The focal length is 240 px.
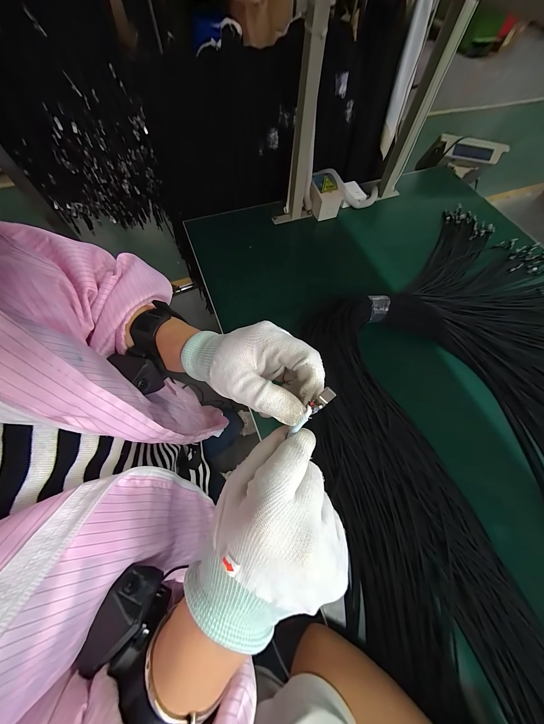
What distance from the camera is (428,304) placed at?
594 mm

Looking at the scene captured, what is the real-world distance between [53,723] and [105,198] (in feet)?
2.98

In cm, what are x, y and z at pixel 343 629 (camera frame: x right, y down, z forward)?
(10.8, 40.5, 36.4)

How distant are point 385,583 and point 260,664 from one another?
1.117 ft

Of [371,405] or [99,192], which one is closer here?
[371,405]

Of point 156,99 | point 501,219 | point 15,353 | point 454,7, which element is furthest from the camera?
point 501,219

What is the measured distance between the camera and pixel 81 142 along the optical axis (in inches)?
21.27

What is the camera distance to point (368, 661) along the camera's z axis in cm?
32.2

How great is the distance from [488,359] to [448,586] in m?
0.47

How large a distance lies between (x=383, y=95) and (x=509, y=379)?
958 mm

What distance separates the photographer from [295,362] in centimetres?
16.6

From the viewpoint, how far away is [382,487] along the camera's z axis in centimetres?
43.1

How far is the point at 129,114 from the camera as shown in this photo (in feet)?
1.95

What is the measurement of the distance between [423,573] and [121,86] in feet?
3.82

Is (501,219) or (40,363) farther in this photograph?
(501,219)

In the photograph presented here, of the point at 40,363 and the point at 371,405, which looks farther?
the point at 371,405

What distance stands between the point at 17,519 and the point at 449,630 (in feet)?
1.85

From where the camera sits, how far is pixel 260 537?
0.11 metres

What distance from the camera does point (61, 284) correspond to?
8.25 inches

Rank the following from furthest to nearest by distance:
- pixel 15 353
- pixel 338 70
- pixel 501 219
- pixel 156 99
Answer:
pixel 501 219 > pixel 338 70 > pixel 156 99 > pixel 15 353

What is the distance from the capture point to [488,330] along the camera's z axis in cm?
59.3

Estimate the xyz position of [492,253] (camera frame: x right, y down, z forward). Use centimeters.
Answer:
(65.5, -32.3, 71.5)

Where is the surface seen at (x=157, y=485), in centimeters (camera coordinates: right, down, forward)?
(-9.6, 10.3, 20.2)
